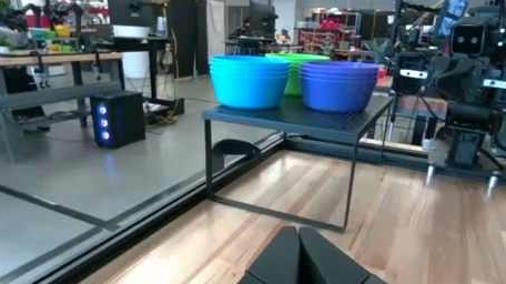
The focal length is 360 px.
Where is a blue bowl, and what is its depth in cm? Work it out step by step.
Location: (243, 92)
Opposite edges: (214, 90), (284, 92)
Apparent size = sqrt((284 - 214)^2 + (92 - 90)^2) = 70 px
True size: about 10.4 cm
Depth = focal length * true size / apparent size = 360 * 10.4 / 70 = 53.5 cm
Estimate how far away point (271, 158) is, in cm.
74.7
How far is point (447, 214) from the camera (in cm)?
53.9
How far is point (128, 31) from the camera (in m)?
4.006
